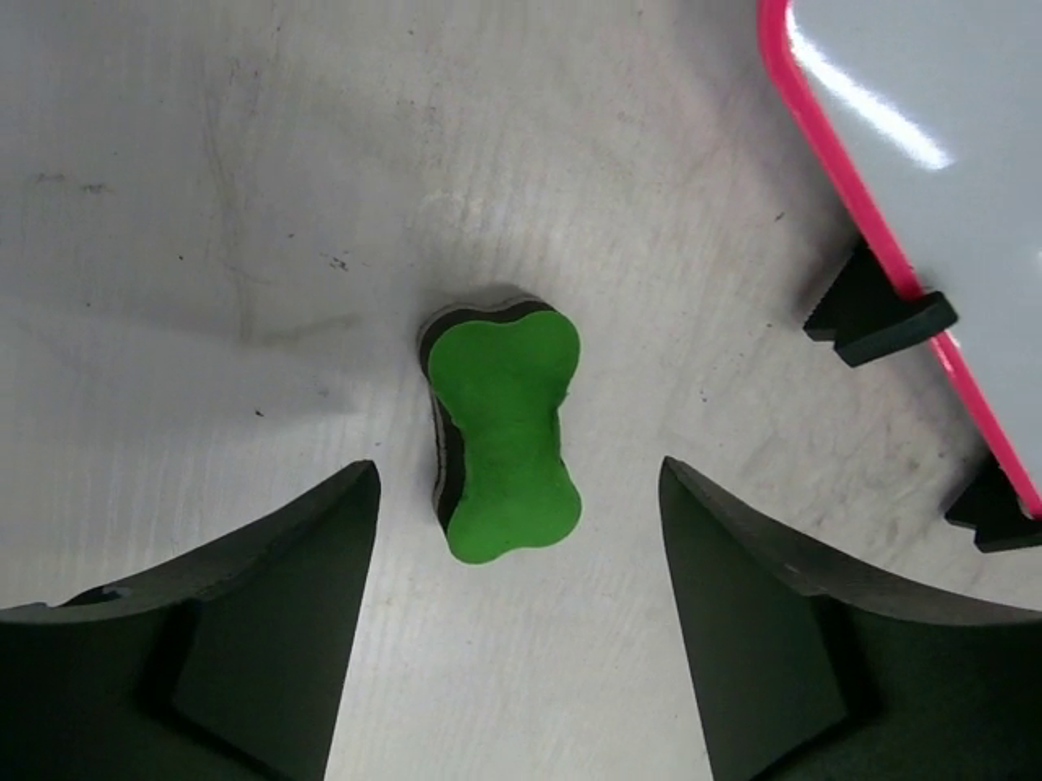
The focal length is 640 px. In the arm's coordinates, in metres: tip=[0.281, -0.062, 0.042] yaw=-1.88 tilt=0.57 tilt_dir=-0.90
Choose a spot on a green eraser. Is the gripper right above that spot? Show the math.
Green eraser: at (497, 365)
Going straight down, the gripper lands at: (494, 439)
Gap right in the picture ≈ 0.003 m
Gap up in the picture ≈ 0.018 m
Picture right, in the arm's axes = (cos(yaw), sin(yaw)) = (cos(-1.88), sin(-1.88)) = (-0.304, -0.953)
Picture up, in the arm's axes = (-sin(yaw), cos(yaw)) = (0.953, -0.304)
Move = gap right · picture right + gap up · picture up = 0.003 · (-0.304, -0.953) + 0.018 · (0.953, -0.304) = (0.016, -0.008) m
Goal = tip + move = (0.281, -0.062) + (0.016, -0.008) = (0.297, -0.070) m
Length of the move = √(0.016² + (-0.008)²) = 0.018 m
Lined up (within 0.02 m)? 0.018 < 0.02, so yes
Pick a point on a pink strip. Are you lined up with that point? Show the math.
Pink strip: at (775, 49)
Going straight down, the gripper lands at: (494, 439)
Gap right in the picture ≈ 0.060 m
Gap up in the picture ≈ 0.089 m
Picture right, in the arm's axes = (cos(yaw), sin(yaw)) = (cos(-1.88), sin(-1.88)) = (-0.304, -0.953)
Picture up, in the arm's axes = (-sin(yaw), cos(yaw)) = (0.953, -0.304)
Move = gap right · picture right + gap up · picture up = 0.060 · (-0.304, -0.953) + 0.089 · (0.953, -0.304) = (0.067, -0.084) m
Goal = tip + move = (0.281, -0.062) + (0.067, -0.084) = (0.348, -0.146) m
Length of the move = √(0.067² + (-0.084)²) = 0.107 m
Lined up (within 0.02 m)? 0.107 ≥ 0.02, so no
